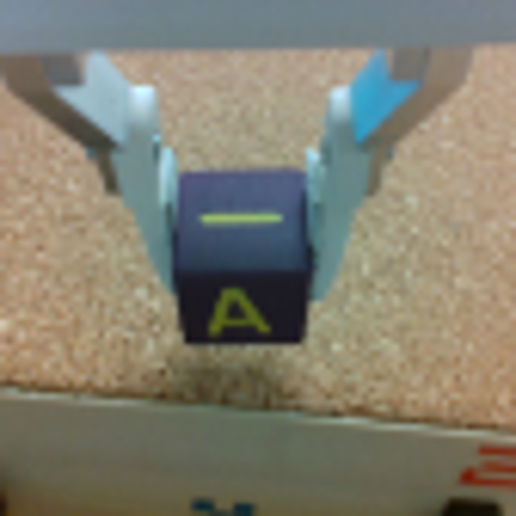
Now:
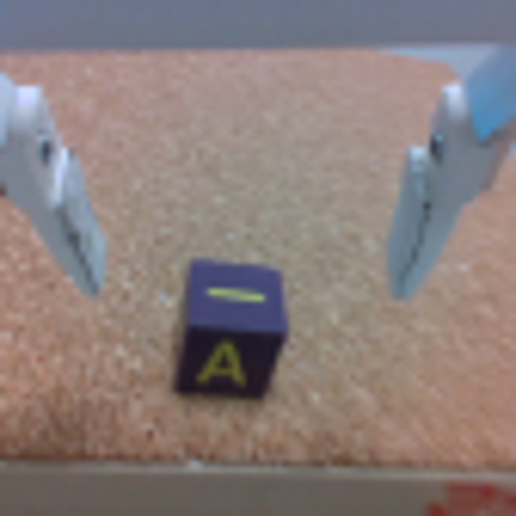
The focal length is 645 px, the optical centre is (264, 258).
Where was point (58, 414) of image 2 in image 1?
[73, 348]
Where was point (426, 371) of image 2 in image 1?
[464, 327]
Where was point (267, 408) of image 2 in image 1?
[285, 356]
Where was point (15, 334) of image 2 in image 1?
[42, 274]
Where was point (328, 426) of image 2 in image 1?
[348, 376]
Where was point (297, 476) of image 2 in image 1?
[312, 423]
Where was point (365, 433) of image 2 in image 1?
[388, 384]
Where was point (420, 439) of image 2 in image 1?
[449, 394]
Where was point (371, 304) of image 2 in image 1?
[410, 258]
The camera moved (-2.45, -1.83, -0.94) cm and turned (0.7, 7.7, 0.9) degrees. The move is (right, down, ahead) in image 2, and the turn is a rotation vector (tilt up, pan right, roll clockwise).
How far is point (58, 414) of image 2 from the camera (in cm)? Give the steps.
Same point in image 1: (73, 348)
Lens distortion: small
Corrected for the turn = (73, 348) rotated by (-0.7, -7.7, -0.9) degrees = (-25, 365)
Shift in x = -25 - 58 = -83 px
Pixels from centre = -25 - 264 = -289 px
Depth = (focal length · move right - pixels from centre · move ahead) / shift = (645 · (-2.45) - (-289) · (-0.94)) / (-83) = (-1580.25 - 271.66) / (-83) = -1851.91 / (-83) = 22.3 cm
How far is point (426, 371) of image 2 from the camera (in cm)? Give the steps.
Same point in image 1: (464, 327)
Lens distortion: small
Corrected for the turn = (464, 327) rotated by (-0.7, -7.7, -0.9) degrees = (374, 330)
Shift in x = 374 - 426 = -52 px
Pixels from centre = 374 - 264 = 110 px
Depth = (focal length · move right - pixels from centre · move ahead) / shift = (645 · (-2.45) - 110 · (-0.94)) / (-52) = (-1580.25 - (-103.4)) / (-52) = -1476.85 / (-52) = 28.4 cm
